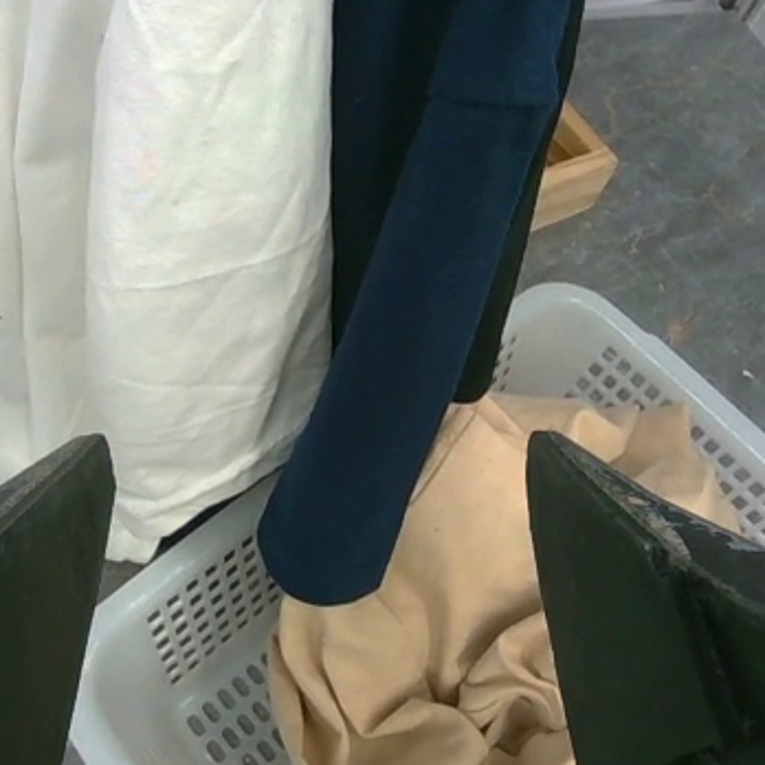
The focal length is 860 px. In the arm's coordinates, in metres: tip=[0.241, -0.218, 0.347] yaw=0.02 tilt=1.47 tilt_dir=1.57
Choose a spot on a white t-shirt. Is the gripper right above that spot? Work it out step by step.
White t-shirt: pixel (119, 143)
Where the gripper would land: (202, 750)
Offset right in the image ~ -0.043 m
Offset up in the image ~ 0.072 m
Image right, in the arm's axes = (cos(yaw), sin(yaw)) = (cos(0.02), sin(0.02)) = (1.000, 0.020)
Image up, in the arm's axes = (-sin(yaw), cos(yaw)) = (-0.020, 1.000)
Move = offset right * image right + offset up * image up = -0.043 * (1.000, 0.020) + 0.072 * (-0.020, 1.000) = (-0.044, 0.071) m
Goal = tip + move = (0.241, -0.218) + (-0.044, 0.071) = (0.197, -0.147) m
Distance to move = sqrt((-0.044)**2 + 0.071**2) = 0.084 m
Lined up (within 0.02 m)? 0.084 >= 0.02, so no
